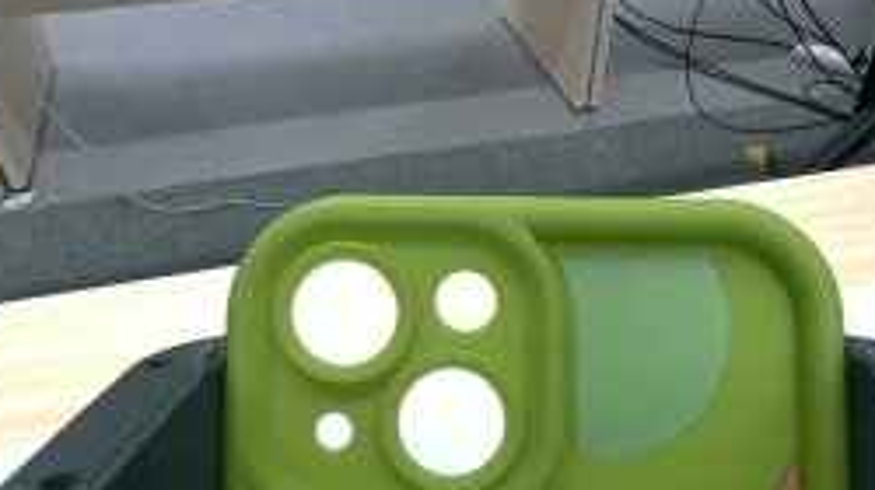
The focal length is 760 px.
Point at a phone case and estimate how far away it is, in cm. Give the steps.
Location: (533, 421)
Edge pixels: (229, 470), (845, 470)
Apparent size = 845 − 229 = 616 px
Real size ≈ 7.4 cm
Distance = focal length × real size / apparent size = 760 × 7.4 / 616 = 9.1 cm
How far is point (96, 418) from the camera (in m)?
0.077
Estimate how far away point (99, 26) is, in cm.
195.4
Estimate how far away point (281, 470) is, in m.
0.091
